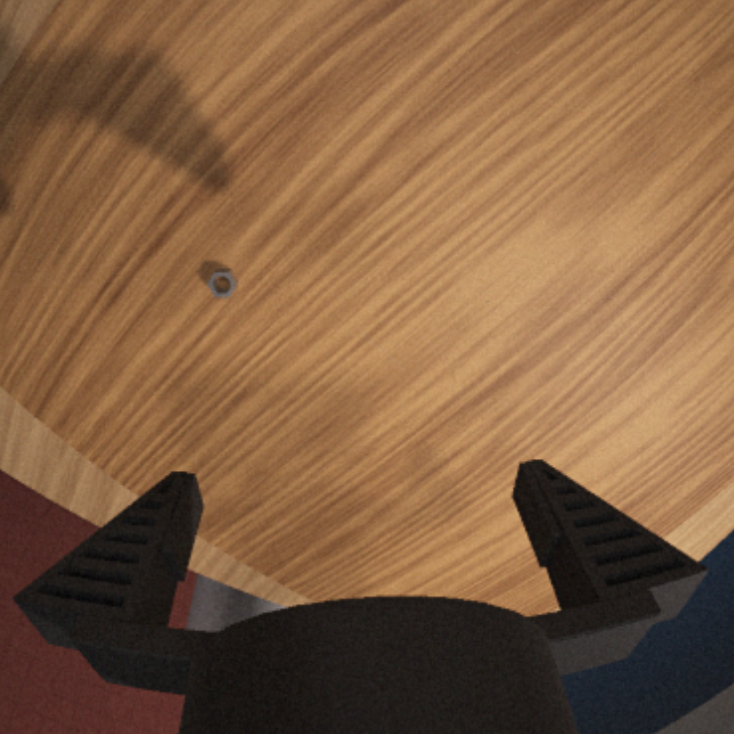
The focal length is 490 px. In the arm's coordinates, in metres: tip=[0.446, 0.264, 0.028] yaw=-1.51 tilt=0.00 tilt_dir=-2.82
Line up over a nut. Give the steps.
Nut: pixel (217, 289)
Going straight down, the gripper lands at: (348, 326)
Error right in the image ≈ -0.049 m
Error up in the image ≈ 0.017 m
Image right, in the arm's axes = (cos(yaw), sin(yaw)) = (cos(-1.51), sin(-1.51)) = (0.061, -0.998)
Image up, in the arm's axes = (-sin(yaw), cos(yaw)) = (0.998, 0.061)
Move = error right × image right + error up × image up = -0.049 × (0.061, -0.998) + 0.017 × (0.998, 0.061) = (0.014, 0.050) m
New position = tip + move = (0.446, 0.264) + (0.014, 0.050) = (0.460, 0.314) m
Distance to move = √(0.014² + 0.050²) = 0.052 m
Lined up before the move (within 0.02 m)? 0.052 ≥ 0.02, so no
